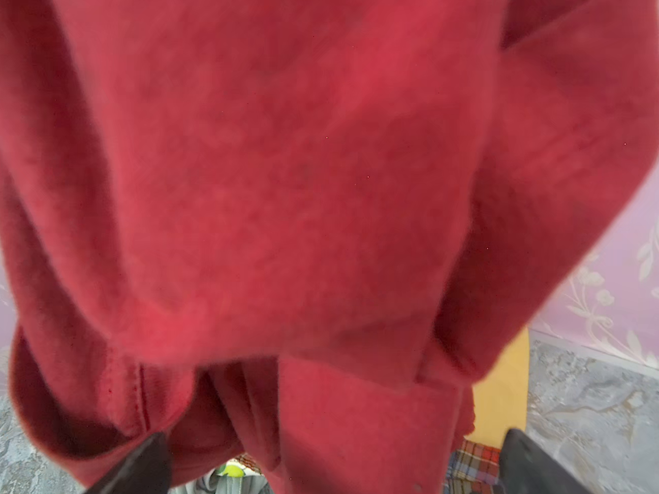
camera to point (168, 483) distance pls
9.5 cm
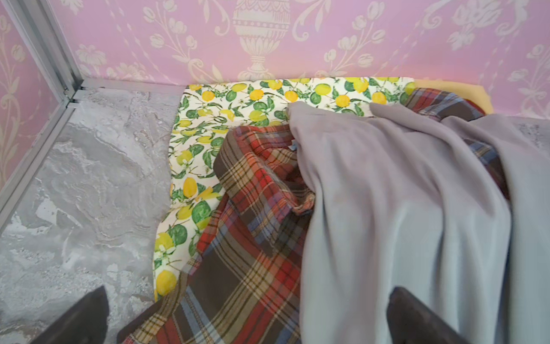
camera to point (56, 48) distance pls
39.6 cm
